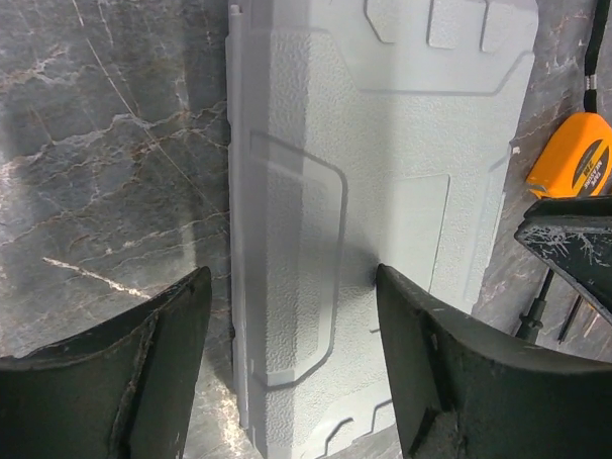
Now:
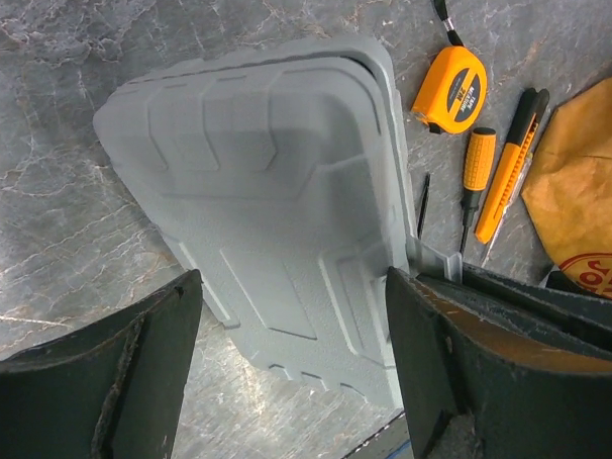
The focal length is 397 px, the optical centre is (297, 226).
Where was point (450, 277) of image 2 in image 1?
moved
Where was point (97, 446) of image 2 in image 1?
on the gripper
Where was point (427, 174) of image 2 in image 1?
hidden
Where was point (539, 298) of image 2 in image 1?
moved
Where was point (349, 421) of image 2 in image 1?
out of view
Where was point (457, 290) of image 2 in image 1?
moved
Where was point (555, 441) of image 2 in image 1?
on the gripper
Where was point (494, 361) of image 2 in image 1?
on the gripper
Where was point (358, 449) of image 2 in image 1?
out of view
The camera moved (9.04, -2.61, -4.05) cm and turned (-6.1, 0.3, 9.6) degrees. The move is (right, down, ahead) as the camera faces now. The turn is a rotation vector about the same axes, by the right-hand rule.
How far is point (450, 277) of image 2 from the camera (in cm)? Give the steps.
Match in image 1: it moved, so can't triangulate
Depth ≈ 15.9 cm
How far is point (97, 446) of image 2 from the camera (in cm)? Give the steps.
Match in image 1: it moves with the camera, so can't triangulate
Depth ≈ 7.2 cm
